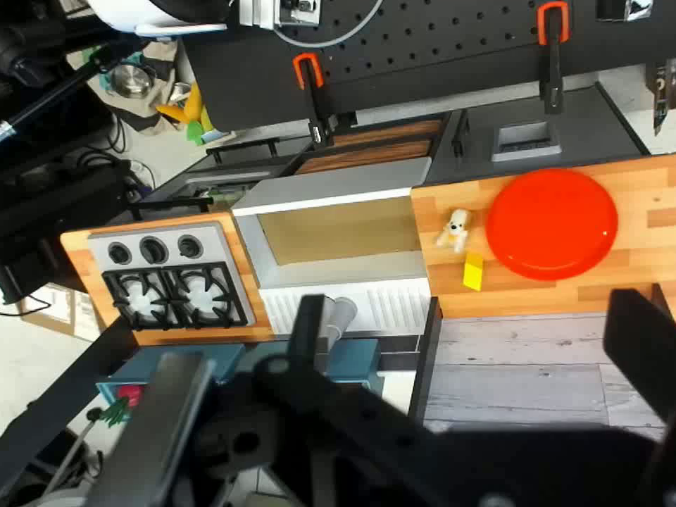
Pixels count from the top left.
Which is nearer to the camera, would you say: the small cream toy dog seen at [455, 229] or pixel [337, 443]? Answer in a sentence.
Depth-wise, of the small cream toy dog seen at [455, 229] and pixel [337, 443], the nearer is pixel [337, 443].

What's the distance from my viewpoint to pixel [337, 300]? [cm] Tell me briefly.
Along the camera's viewing axis, pixel [337, 300] is 94.5 centimetres out.

Depth to pixel [667, 344], please. [cm] Tell me briefly.
Pixel [667, 344] is at a depth of 12.2 centimetres.

Pixel [169, 27] — depth? [cm] Tell me briefly.
The z-distance from the camera to pixel [169, 27] is 58.6 centimetres.

Give the 3D distance separating pixel [284, 35] and the small cream toy dog seen at [455, 229]. [cm] Answer in a sentence.
The vector from pixel [284, 35] to the small cream toy dog seen at [455, 229] has a length of 36.4 centimetres.

Compared with pixel [284, 35], is pixel [324, 245] closer to the camera?
No

If you measured straight from pixel [324, 245] to pixel [337, 300] with a ruler, what would you get? [cm] Tell me briefly.
Pixel [324, 245] and pixel [337, 300] sit about 13.4 centimetres from each other.

